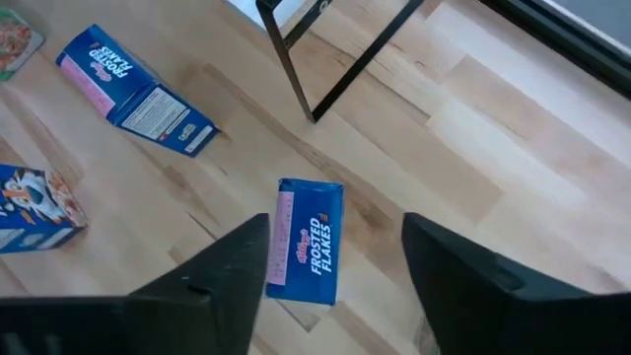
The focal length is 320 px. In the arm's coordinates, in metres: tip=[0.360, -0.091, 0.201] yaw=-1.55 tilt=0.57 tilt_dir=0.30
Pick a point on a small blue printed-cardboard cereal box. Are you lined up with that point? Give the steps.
Small blue printed-cardboard cereal box: pixel (308, 240)
Going straight down, the gripper lands at: (361, 231)
Error right in the picture ≈ -0.027 m
Error up in the picture ≈ -0.005 m
Picture right, in the arm's axes = (cos(yaw), sin(yaw)) = (cos(-1.55), sin(-1.55)) = (0.021, -1.000)
Picture up, in the arm's axes = (-sin(yaw), cos(yaw)) = (1.000, 0.021)
Move = error right × picture right + error up × picture up = -0.027 × (0.021, -1.000) + (-0.005) × (1.000, 0.021) = (-0.006, 0.027) m
Target = tip + move = (0.360, -0.091) + (-0.006, 0.027) = (0.354, -0.064) m
Length of the move = √((-0.006)² + 0.027²) = 0.028 m
Lined up (within 0.02 m)? 0.028 ≥ 0.02, so no
